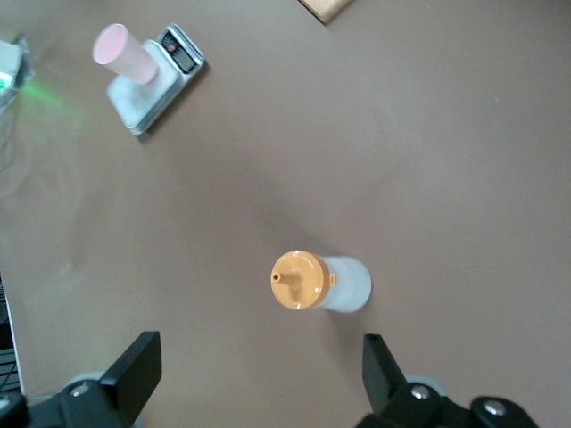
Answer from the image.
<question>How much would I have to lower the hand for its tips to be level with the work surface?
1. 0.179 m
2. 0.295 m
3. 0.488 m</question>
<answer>2</answer>
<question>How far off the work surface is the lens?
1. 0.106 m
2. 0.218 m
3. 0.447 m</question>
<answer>3</answer>
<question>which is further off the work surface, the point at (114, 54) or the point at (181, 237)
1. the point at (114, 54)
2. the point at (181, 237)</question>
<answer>1</answer>
